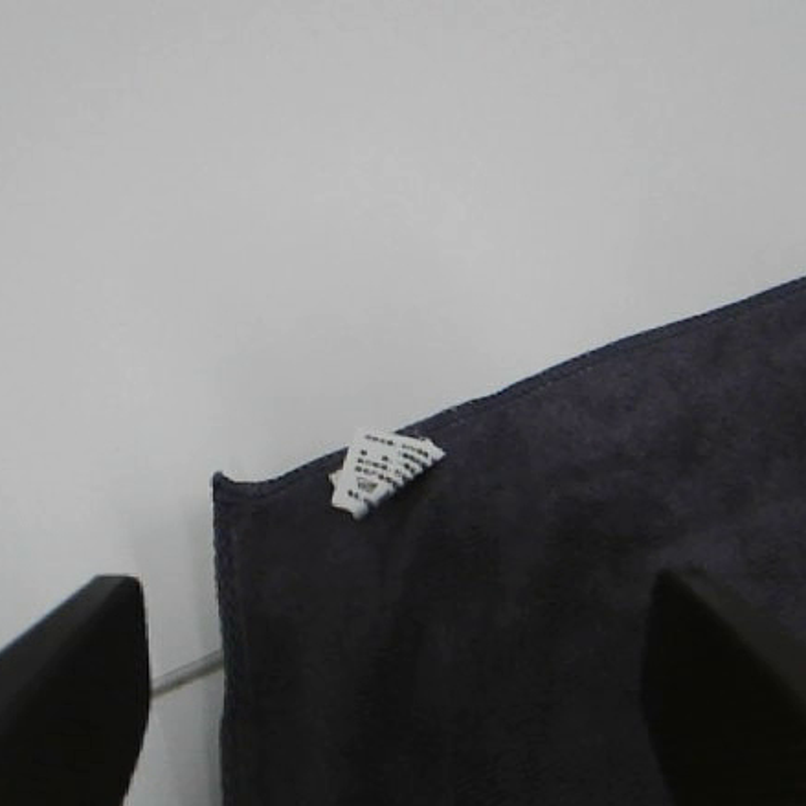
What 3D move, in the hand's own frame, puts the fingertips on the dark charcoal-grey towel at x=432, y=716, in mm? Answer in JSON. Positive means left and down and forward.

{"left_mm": -8, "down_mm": 54, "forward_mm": 49}

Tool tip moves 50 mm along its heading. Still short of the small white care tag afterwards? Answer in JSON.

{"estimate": true}

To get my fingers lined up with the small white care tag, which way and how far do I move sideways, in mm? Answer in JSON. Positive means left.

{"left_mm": 1}

